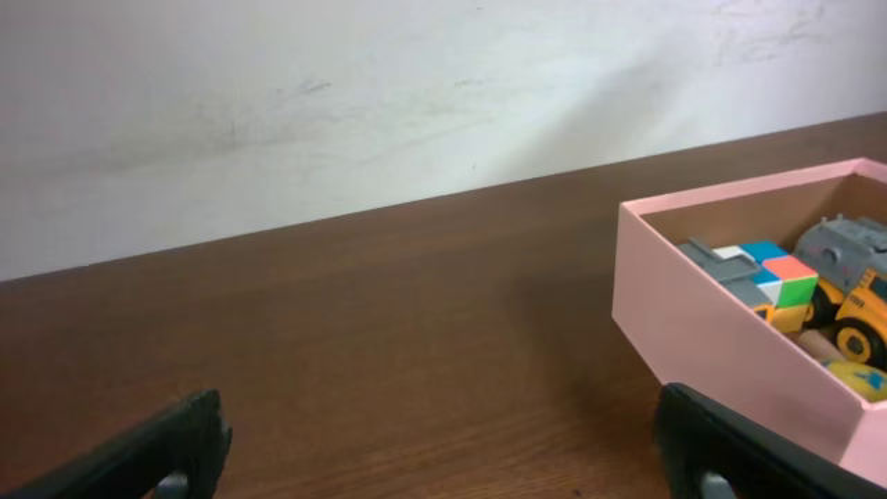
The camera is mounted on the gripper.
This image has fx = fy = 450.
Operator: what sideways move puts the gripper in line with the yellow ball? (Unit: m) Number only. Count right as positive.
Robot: 0.212
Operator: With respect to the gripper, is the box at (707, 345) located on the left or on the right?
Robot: right
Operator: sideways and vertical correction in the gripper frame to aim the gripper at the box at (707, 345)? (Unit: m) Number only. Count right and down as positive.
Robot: 0.145, 0.083
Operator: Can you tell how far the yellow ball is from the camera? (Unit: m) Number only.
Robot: 0.226
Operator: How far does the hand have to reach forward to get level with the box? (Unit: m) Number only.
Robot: 0.127
